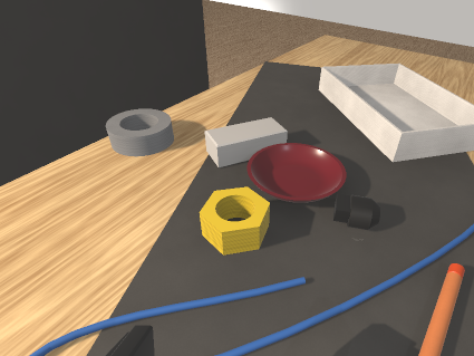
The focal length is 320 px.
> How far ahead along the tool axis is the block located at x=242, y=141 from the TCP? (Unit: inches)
6.8 inches
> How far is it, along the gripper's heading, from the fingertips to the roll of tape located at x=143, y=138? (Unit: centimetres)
17.8 centimetres
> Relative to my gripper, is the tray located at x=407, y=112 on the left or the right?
right
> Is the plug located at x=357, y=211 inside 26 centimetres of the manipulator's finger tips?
yes
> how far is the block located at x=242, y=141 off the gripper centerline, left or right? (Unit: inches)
1.7 inches to the left
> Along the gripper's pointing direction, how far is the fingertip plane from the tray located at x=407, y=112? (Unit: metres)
0.290 metres
